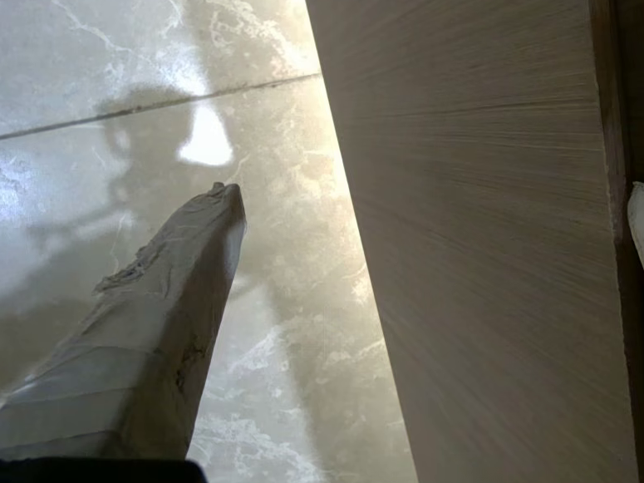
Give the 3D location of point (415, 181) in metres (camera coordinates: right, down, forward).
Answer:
(0.042, -0.027, 0.234)

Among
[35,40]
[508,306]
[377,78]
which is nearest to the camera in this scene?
[508,306]

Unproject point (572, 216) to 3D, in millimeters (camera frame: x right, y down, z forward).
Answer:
(63, -6, 127)

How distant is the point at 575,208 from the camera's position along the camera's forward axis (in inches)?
4.96

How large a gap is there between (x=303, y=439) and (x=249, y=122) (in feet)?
1.21

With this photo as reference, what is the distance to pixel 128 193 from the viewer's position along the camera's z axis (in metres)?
0.55

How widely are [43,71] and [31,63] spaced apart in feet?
0.04

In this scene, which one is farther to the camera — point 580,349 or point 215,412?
point 215,412

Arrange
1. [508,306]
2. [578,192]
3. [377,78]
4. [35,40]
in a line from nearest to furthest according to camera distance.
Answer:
[578,192], [508,306], [377,78], [35,40]

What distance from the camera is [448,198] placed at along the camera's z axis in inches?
7.86

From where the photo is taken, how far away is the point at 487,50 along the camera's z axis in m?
0.15

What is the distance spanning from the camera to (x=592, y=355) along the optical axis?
0.442 ft

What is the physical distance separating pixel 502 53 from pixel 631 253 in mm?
64

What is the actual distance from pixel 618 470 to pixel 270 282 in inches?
18.85

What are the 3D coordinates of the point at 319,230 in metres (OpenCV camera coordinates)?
(0.000, -0.013, 0.597)

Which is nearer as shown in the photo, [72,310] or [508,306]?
[508,306]

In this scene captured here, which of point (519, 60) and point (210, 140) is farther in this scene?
point (210, 140)

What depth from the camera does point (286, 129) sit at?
22.40 inches

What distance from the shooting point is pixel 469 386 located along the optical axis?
0.772 feet

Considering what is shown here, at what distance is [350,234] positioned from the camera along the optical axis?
0.61 meters

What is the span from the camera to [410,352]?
1.057ft

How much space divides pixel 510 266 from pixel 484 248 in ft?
0.06

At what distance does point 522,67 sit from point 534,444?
13.1 centimetres
